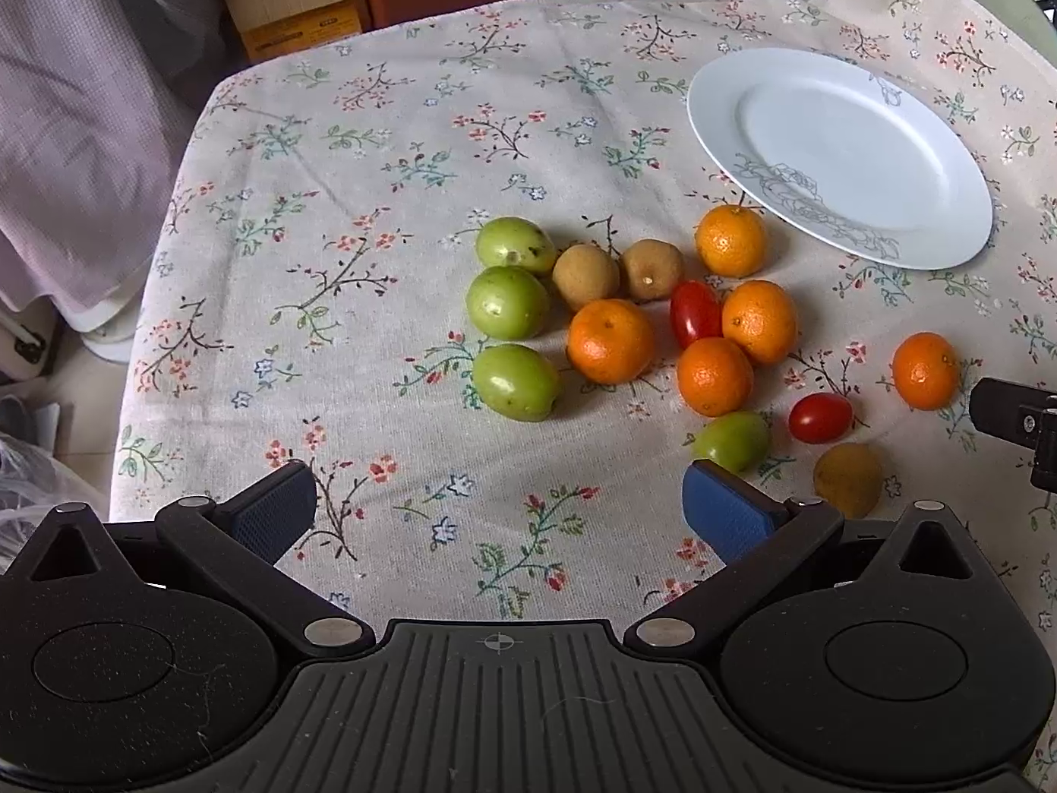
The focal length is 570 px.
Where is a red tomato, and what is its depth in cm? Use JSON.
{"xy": [822, 417], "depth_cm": 18.5}
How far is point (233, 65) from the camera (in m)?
0.514
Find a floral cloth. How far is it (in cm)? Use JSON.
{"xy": [307, 328], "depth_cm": 24.4}
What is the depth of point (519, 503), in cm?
19.3
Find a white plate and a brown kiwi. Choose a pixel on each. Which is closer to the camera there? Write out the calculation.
White plate: pixel (826, 143), depth ≈ 28.9 cm
Brown kiwi: pixel (653, 266), depth ≈ 22.3 cm
Comparison: 22.3 < 28.9
Answer: brown kiwi
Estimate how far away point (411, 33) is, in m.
0.381
